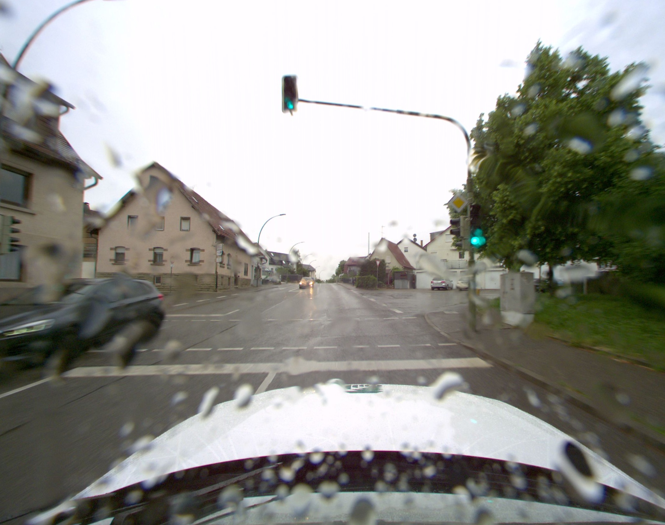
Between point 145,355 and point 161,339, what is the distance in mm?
1661

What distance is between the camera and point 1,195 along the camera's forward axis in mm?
9071

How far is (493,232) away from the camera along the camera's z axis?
12111mm

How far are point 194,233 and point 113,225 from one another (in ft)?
22.5

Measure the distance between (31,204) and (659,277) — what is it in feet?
69.0

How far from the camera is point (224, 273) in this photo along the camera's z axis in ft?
99.0

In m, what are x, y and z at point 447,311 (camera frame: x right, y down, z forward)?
(4.66, 1.96, 11.23)

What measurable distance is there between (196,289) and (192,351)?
22987mm

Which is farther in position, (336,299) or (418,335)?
(336,299)

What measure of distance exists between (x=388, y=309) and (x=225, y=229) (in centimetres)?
2584

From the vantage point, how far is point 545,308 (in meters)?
7.60

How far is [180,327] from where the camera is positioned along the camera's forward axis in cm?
935

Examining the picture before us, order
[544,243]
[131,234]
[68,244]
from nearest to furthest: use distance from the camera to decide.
[544,243]
[68,244]
[131,234]

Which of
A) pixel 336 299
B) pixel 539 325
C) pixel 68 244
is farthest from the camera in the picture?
pixel 336 299

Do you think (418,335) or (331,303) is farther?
(331,303)

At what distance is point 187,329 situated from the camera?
9025 mm

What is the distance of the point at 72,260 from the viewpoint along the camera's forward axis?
12.3 metres

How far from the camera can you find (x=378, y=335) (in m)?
7.29

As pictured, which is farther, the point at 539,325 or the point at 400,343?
the point at 539,325

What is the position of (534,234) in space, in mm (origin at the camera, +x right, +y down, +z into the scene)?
(6809, -918, 9304)

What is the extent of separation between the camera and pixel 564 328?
639 centimetres

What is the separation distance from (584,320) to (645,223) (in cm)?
225

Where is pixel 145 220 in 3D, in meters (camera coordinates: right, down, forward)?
(-16.71, -3.65, 27.80)
